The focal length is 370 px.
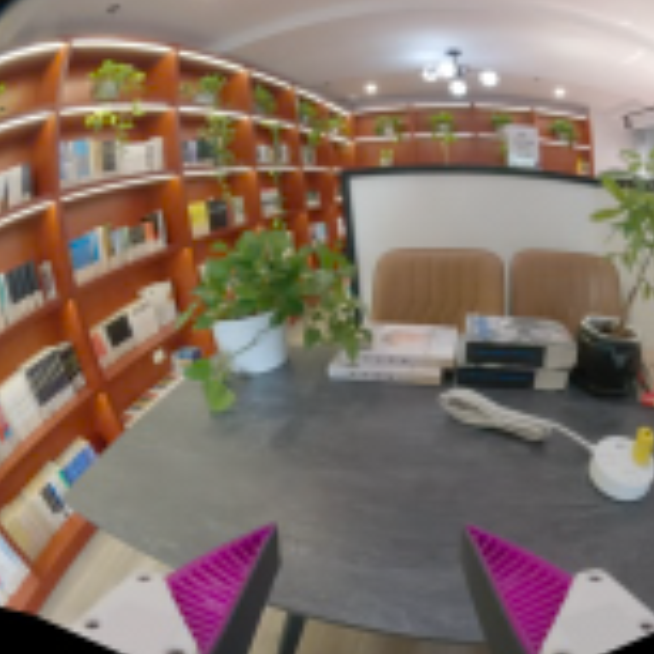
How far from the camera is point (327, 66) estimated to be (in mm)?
2731

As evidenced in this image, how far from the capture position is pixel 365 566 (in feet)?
1.06

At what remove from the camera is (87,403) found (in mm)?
1544

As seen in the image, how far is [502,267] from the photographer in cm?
103.5

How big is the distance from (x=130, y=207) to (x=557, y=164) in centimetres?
446.6

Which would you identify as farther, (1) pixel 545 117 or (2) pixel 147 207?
(1) pixel 545 117

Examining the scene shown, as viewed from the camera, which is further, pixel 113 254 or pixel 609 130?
pixel 609 130

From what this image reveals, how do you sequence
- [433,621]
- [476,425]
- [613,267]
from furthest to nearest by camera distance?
[613,267] > [476,425] > [433,621]

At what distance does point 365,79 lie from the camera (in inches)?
130.21

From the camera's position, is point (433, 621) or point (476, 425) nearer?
point (433, 621)

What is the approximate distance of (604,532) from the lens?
0.28 metres

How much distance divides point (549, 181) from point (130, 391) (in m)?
2.33

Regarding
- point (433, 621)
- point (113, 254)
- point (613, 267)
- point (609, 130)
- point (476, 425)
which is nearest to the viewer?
point (433, 621)

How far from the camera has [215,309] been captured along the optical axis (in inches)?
28.07

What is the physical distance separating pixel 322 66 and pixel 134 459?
336.4cm

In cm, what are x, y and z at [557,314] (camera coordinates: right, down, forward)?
(71.7, -6.4, 101.7)

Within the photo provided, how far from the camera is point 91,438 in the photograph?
1.56 metres

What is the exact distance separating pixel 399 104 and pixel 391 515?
4.97 metres

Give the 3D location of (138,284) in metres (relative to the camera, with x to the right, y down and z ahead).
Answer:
(-1.099, -0.283, 1.982)

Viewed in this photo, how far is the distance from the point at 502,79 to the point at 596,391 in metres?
4.00

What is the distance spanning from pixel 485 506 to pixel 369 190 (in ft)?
4.99

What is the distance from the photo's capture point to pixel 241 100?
2.38m

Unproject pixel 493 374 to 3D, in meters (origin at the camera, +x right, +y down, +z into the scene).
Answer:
(0.286, 0.075, 0.597)
